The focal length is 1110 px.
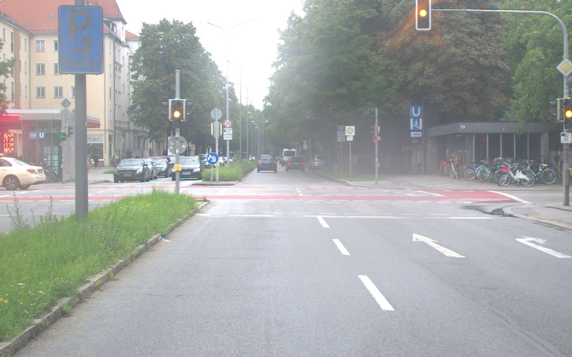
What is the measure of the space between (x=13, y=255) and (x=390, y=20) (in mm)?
65591

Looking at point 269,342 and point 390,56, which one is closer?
point 269,342

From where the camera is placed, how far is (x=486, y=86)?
71.6 meters

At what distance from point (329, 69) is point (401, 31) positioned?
261 inches

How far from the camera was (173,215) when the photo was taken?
2142 cm

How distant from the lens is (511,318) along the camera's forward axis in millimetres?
10526

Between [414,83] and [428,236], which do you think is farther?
[414,83]

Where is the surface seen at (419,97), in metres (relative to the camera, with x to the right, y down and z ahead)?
(8.76, -5.27, 73.20)

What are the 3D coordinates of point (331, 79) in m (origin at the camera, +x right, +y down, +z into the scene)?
(2.88, -6.26, 70.93)

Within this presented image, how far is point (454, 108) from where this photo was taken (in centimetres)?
7085

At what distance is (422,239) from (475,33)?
172 ft

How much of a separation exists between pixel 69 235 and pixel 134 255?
1151 mm

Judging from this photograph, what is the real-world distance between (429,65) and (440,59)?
1.17 meters

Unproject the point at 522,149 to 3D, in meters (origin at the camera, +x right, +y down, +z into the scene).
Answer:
(12.63, -1.52, 59.47)

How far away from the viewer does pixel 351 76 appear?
71997 millimetres

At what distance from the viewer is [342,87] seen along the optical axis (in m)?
71.0

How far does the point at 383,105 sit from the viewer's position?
70.8 meters

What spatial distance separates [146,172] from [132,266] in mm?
50786

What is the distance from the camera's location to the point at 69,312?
9.92 m

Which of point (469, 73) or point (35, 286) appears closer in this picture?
point (35, 286)

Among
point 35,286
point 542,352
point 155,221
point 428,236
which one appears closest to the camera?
point 542,352

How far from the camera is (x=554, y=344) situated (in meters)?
9.33

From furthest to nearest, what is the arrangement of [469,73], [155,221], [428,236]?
[469,73] → [428,236] → [155,221]
